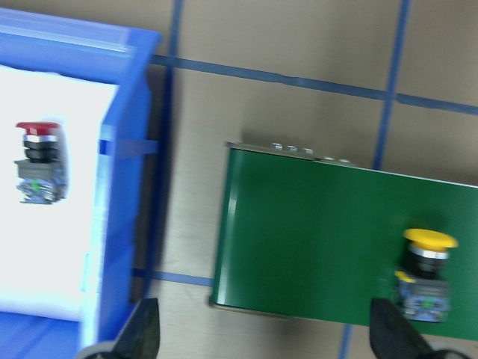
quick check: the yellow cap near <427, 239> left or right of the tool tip That's right.
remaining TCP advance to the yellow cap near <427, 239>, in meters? Still 0.153 meters.
